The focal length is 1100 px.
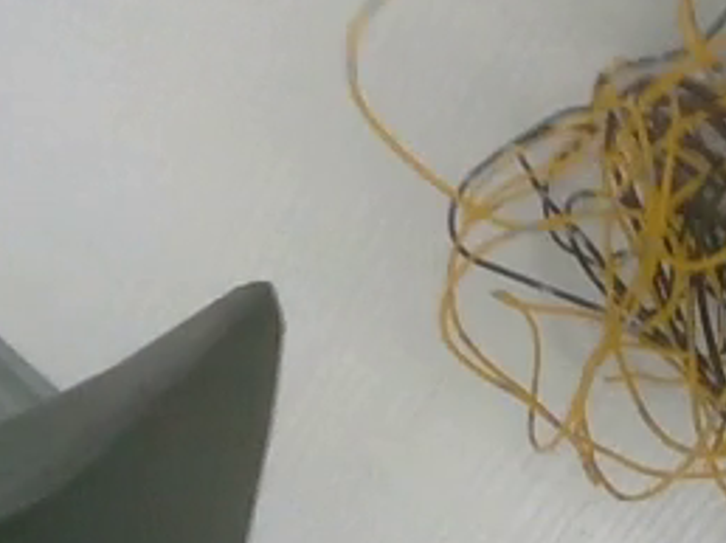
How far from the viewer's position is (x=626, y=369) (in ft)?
0.968

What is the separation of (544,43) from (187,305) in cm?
13.4

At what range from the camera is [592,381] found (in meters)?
0.300

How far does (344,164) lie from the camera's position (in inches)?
12.67

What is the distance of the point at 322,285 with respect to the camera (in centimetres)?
32.7

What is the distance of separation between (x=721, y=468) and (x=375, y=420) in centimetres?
9.9

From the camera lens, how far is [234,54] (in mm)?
332

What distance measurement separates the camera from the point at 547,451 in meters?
0.306

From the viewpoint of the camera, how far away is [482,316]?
310 millimetres

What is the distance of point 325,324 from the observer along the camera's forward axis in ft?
1.075

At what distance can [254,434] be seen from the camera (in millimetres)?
144

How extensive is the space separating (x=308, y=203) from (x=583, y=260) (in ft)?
0.274

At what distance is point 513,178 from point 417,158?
2.9 centimetres

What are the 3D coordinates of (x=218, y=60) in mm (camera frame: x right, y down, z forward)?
(-43, -65, 335)

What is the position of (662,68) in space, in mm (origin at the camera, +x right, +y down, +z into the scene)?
(81, -55, 285)

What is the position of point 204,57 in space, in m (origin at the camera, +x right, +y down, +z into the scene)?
(-0.047, -0.066, 0.336)
